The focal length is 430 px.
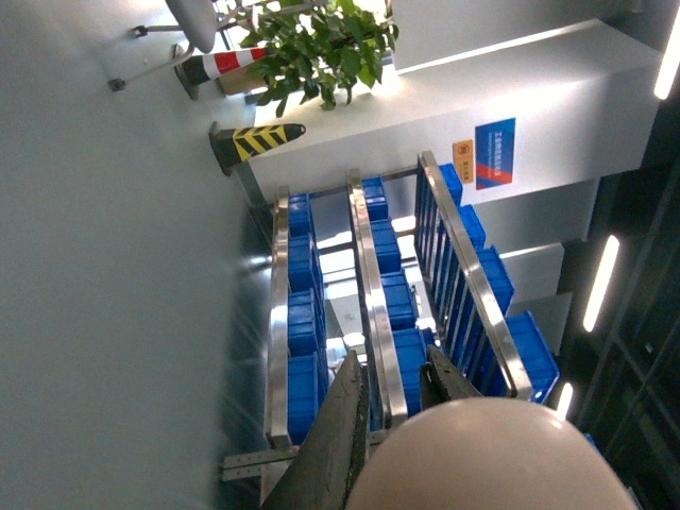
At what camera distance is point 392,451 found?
7.4 centimetres

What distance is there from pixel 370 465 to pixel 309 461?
1.1 cm

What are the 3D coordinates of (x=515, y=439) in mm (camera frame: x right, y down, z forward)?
(27, 29, 71)

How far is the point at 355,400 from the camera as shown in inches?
3.36

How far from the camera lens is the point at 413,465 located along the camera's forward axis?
0.070 metres

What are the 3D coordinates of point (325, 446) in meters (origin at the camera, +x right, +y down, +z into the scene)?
(-0.005, 0.033, 0.078)

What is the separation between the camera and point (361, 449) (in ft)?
0.277

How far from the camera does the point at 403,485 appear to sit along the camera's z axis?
6.9 cm

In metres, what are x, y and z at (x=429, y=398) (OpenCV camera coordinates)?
(0.018, 0.030, 0.096)

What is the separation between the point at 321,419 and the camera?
0.085 meters

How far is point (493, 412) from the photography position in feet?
0.250

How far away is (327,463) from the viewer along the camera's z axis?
2.97 inches

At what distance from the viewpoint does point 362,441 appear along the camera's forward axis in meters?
0.087
